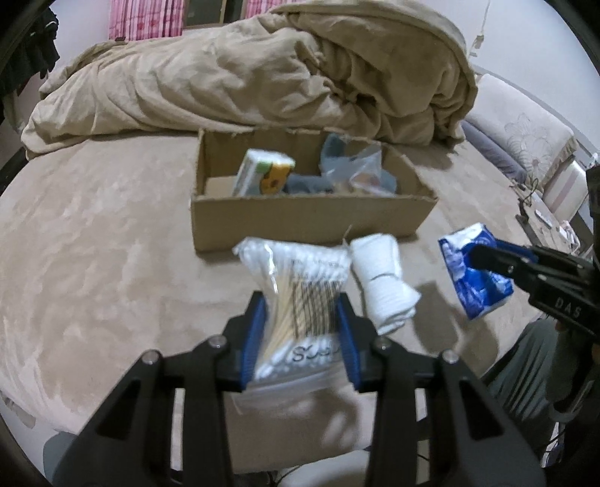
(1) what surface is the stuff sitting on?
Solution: A bed with a beige cover
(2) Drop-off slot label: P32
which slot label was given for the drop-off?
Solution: The drop-off slot is P32.
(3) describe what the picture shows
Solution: A gripper with blue pads is around a clear bag of cotton swabs over a beige bed, with an open cardboard box, a rolled white cloth item and a second gripper holding a blue and white packet nearby.
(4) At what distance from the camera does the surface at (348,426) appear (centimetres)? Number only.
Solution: 13.3
